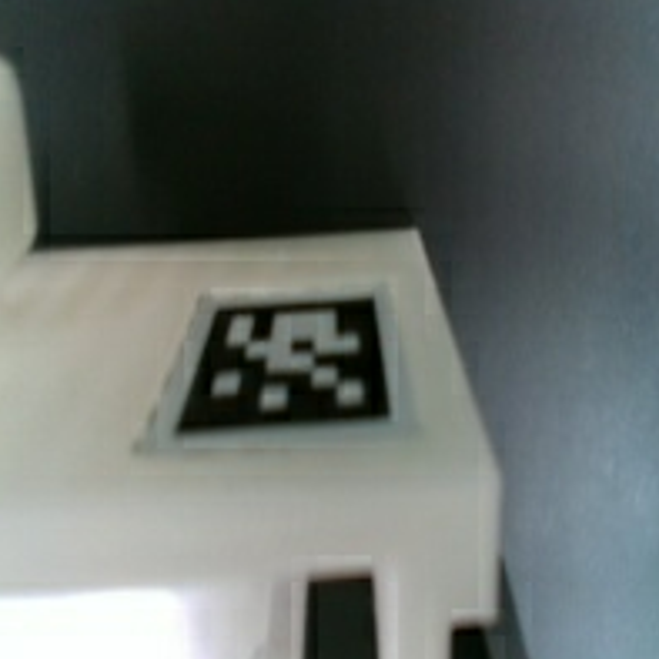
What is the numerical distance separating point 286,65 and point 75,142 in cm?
3.2

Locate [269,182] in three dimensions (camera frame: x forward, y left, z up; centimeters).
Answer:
(8.1, 0.9, 1.3)

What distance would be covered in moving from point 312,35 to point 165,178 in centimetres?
2.5

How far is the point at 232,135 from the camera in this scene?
0.261ft

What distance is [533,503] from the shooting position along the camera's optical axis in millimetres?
90

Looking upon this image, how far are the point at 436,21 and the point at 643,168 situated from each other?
34 millimetres

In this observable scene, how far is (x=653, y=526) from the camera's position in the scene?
3.56 inches

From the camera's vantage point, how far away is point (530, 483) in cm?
9.0

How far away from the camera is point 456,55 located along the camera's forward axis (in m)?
0.076

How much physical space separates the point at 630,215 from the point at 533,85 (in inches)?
0.78

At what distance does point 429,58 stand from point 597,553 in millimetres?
57

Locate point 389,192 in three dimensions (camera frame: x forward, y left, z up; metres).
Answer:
(0.080, -0.009, 0.012)

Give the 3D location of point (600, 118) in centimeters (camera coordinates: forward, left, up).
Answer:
(7.7, -4.1, 1.8)

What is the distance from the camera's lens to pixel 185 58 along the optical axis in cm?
7.7

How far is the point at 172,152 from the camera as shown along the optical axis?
80mm

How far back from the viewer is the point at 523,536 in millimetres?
92

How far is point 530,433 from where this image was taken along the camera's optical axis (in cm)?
8.8

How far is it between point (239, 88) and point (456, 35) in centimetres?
3.2
